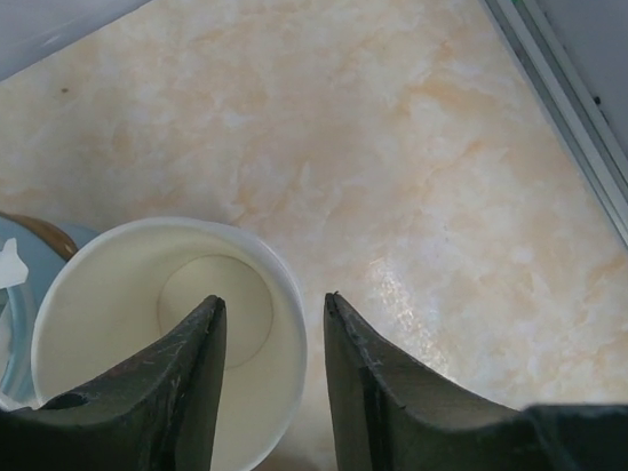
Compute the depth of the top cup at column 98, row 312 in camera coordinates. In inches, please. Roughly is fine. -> Approximately 7 inches
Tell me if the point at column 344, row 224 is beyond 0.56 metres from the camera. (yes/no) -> No
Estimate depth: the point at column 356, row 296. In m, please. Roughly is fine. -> Approximately 0.36 metres
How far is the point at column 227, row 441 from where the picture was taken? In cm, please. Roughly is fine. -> Approximately 17 centimetres
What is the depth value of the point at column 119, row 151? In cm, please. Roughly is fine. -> Approximately 35 centimetres
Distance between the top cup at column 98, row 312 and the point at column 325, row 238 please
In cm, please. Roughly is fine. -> Approximately 19 centimetres
